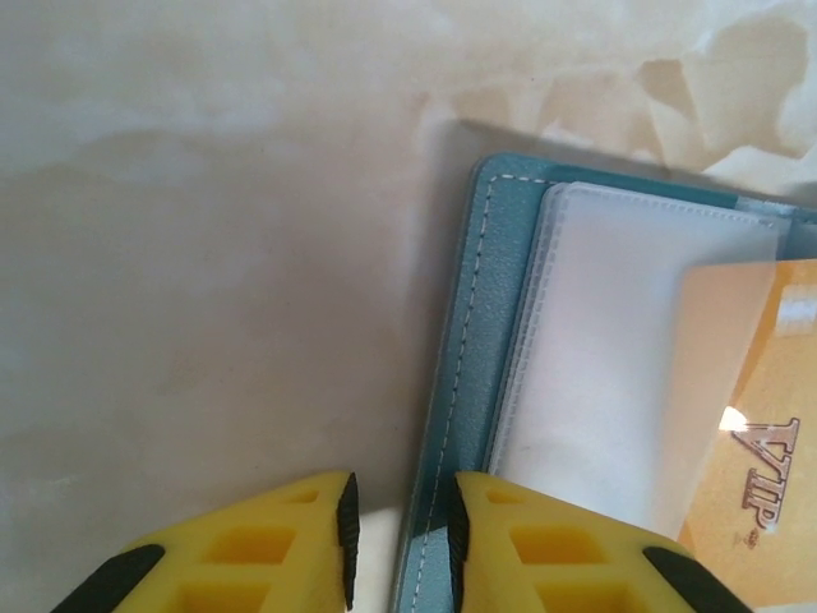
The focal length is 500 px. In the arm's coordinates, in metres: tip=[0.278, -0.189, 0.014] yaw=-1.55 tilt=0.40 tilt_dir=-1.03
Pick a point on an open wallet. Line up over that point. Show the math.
Open wallet: at (479, 359)
Spot straight below the gripper: (404, 494)
Gap right in the image ~ 0.012 m
Gap up in the image ~ 0.027 m
Image right, in the arm's axes = (cos(yaw), sin(yaw)) = (cos(-1.55), sin(-1.55)) = (0.021, -1.000)
Image up, in the arm's axes = (-sin(yaw), cos(yaw)) = (1.000, 0.021)
Move = gap right * image right + gap up * image up = 0.012 * (0.021, -1.000) + 0.027 * (1.000, 0.021) = (0.027, -0.011) m
Goal = tip + move = (0.278, -0.189) + (0.027, -0.011) = (0.305, -0.200) m
Length of the move = sqrt(0.027**2 + (-0.011)**2) = 0.029 m
Lined up before moving (within 0.02 m)? 0.029 >= 0.02, so no
